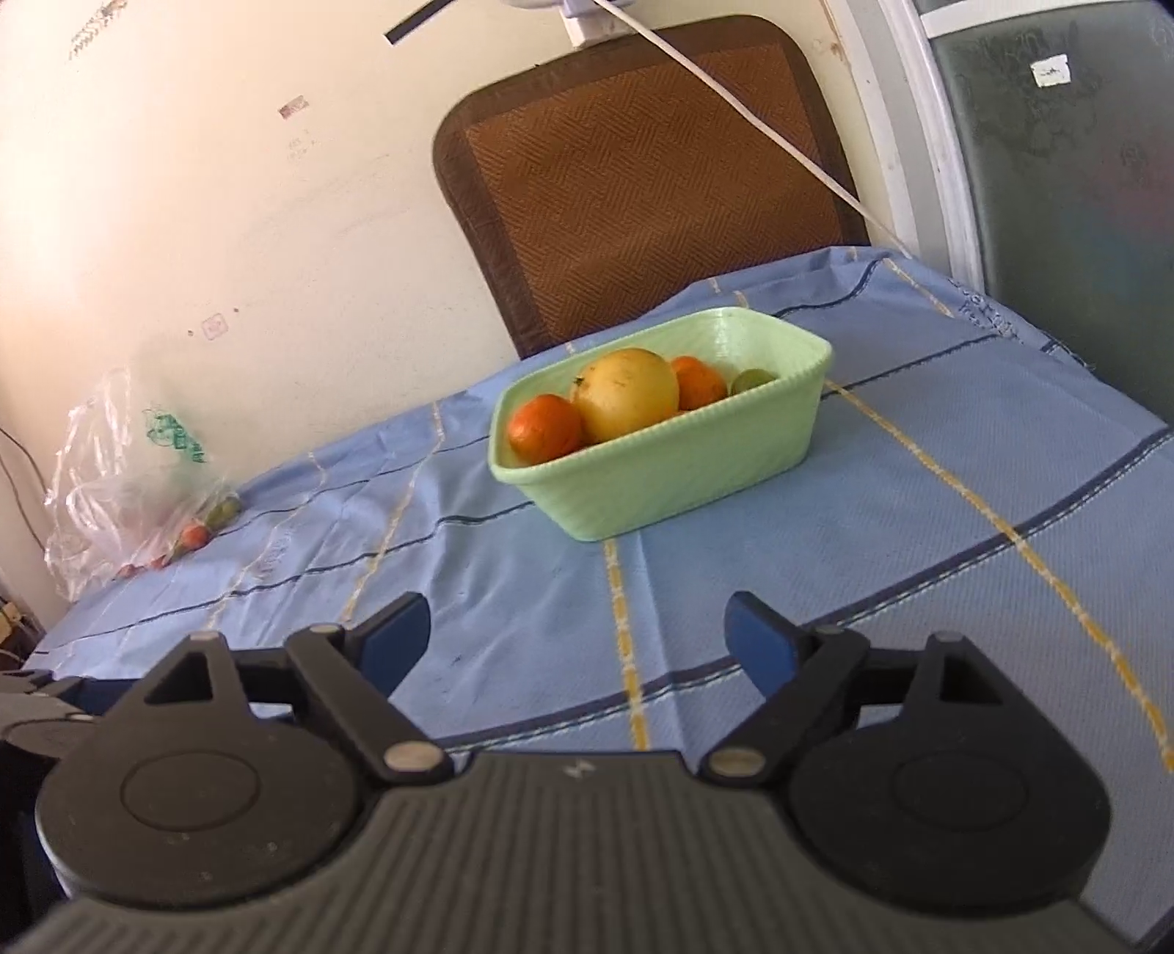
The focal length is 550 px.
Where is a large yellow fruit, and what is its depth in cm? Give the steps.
Location: (625, 392)
Edge pixels: (577, 408), (673, 373)
Size in pixels = √((673 - 577)² + (408 - 373)²) = 102 px
True size ≈ 5.5 cm
Distance from the camera = focal length × true size / size in pixels = 550 × 5.5 / 102 = 29.7 cm
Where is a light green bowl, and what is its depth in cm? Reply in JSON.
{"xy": [621, 485], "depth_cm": 24.2}
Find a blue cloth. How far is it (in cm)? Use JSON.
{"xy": [866, 538], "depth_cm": 19.8}
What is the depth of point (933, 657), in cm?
7.1
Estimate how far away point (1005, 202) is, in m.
0.317
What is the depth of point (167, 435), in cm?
54.9
